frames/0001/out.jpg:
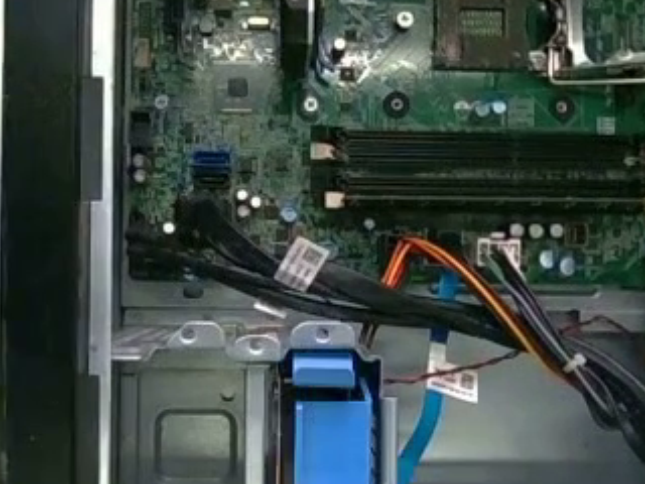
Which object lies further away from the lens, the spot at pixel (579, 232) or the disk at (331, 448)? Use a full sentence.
Ranking the spot at pixel (579, 232) and the disk at (331, 448) by depth, the farther comes out as the spot at pixel (579, 232).

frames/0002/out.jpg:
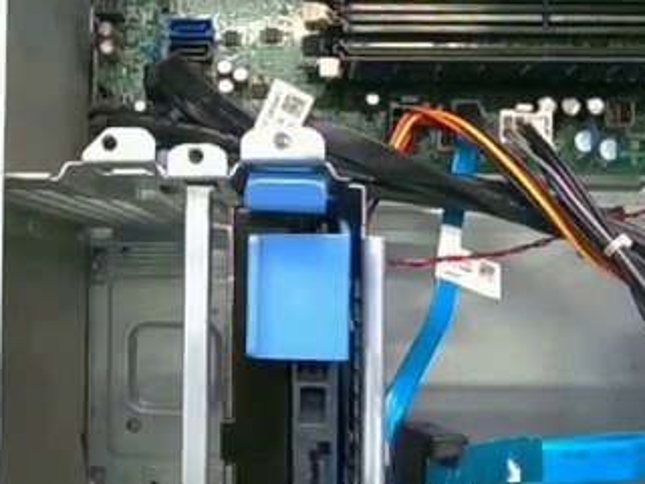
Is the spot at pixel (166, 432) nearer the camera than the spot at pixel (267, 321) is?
No.

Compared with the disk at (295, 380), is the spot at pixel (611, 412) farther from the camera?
Yes.

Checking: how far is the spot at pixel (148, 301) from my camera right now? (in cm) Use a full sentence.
The spot at pixel (148, 301) is at a depth of 32.1 centimetres.

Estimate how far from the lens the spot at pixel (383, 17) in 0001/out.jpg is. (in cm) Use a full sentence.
The camera sees the spot at pixel (383, 17) in 0001/out.jpg at a depth of 36.9 centimetres.

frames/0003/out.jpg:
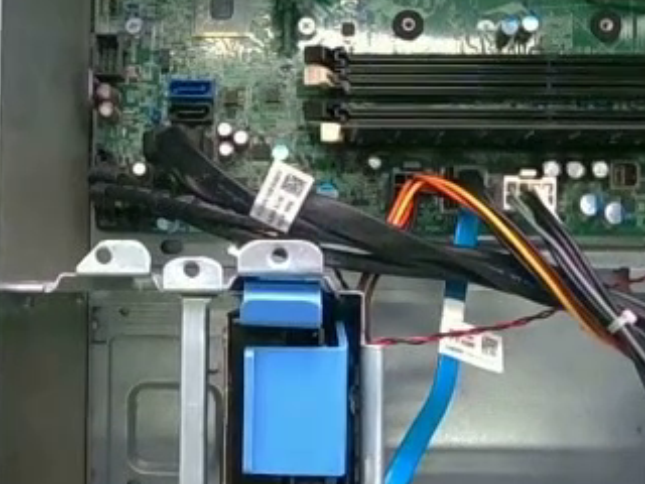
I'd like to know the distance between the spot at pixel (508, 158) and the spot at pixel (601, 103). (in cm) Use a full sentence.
In the real scene, the spot at pixel (508, 158) and the spot at pixel (601, 103) are separated by 4.0 centimetres, point to point.

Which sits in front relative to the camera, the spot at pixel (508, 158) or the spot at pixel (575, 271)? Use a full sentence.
Of the spot at pixel (508, 158) and the spot at pixel (575, 271), the camera is closer to the spot at pixel (575, 271).

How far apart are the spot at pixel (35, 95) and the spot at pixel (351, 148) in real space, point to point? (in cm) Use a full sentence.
The spot at pixel (35, 95) and the spot at pixel (351, 148) are 12.0 centimetres apart.

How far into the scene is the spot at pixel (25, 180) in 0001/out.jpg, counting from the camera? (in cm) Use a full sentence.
The distance between the lens and the spot at pixel (25, 180) in 0001/out.jpg is 19.6 centimetres.

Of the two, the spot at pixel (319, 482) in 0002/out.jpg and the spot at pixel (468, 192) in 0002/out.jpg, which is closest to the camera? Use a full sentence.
Between the spot at pixel (319, 482) in 0002/out.jpg and the spot at pixel (468, 192) in 0002/out.jpg, the one closer to the camera is the spot at pixel (319, 482) in 0002/out.jpg.

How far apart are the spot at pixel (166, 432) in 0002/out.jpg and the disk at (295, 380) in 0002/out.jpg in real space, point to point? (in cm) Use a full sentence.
distance from the spot at pixel (166, 432) in 0002/out.jpg to the disk at (295, 380) in 0002/out.jpg is roughly 16.6 centimetres

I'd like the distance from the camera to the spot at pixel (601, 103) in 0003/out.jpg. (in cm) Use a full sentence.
The spot at pixel (601, 103) in 0003/out.jpg appears at a camera distance of 30.2 centimetres.

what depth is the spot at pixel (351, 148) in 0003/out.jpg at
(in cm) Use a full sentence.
The depth at the spot at pixel (351, 148) in 0003/out.jpg is 30.4 centimetres.

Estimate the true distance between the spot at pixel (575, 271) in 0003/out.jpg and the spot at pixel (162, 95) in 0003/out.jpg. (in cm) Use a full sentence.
Going straight from the spot at pixel (575, 271) in 0003/out.jpg to the spot at pixel (162, 95) in 0003/out.jpg covers 16.4 centimetres.

